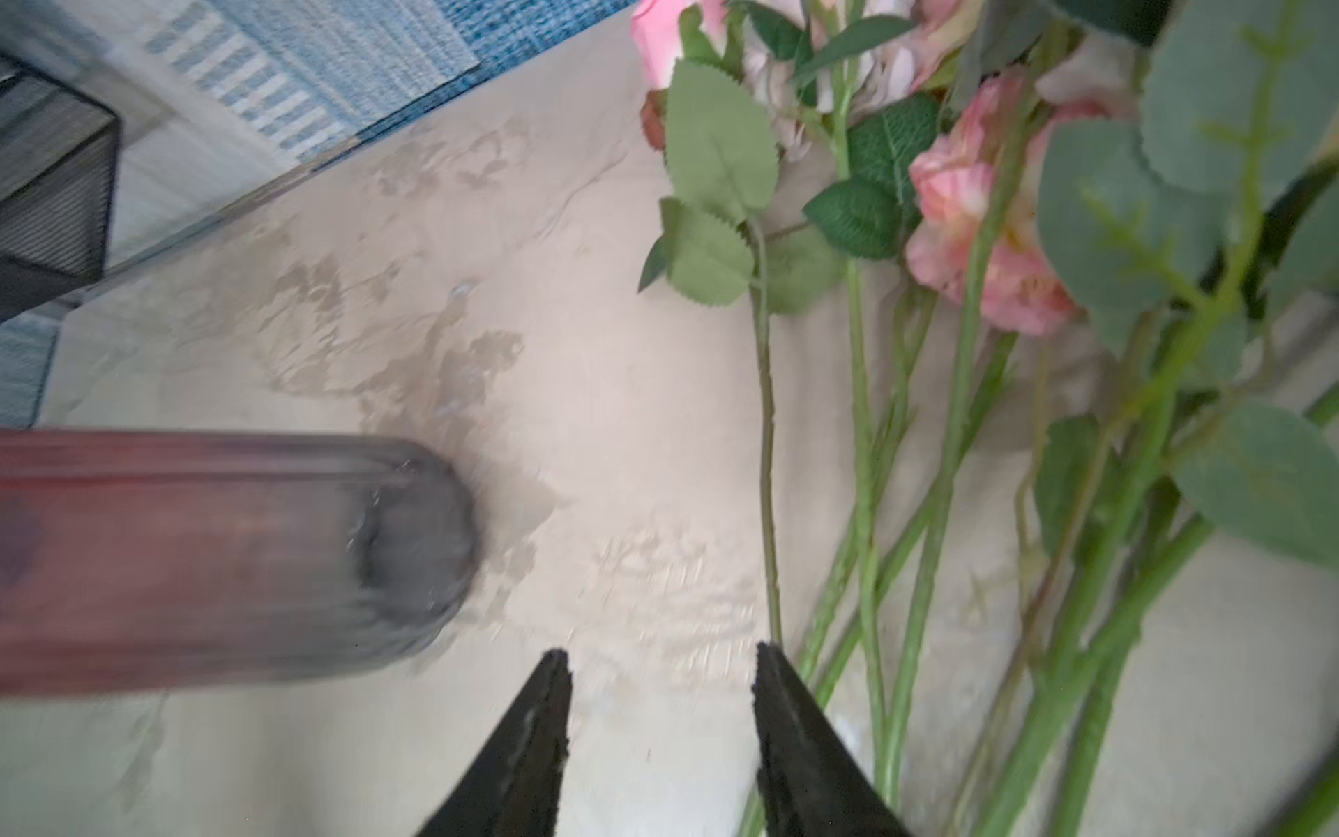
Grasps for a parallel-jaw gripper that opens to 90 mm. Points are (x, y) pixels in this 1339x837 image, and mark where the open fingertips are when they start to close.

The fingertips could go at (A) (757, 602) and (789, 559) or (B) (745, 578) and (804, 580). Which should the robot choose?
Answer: B

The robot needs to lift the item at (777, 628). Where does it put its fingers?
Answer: [[748, 581], [800, 580]]

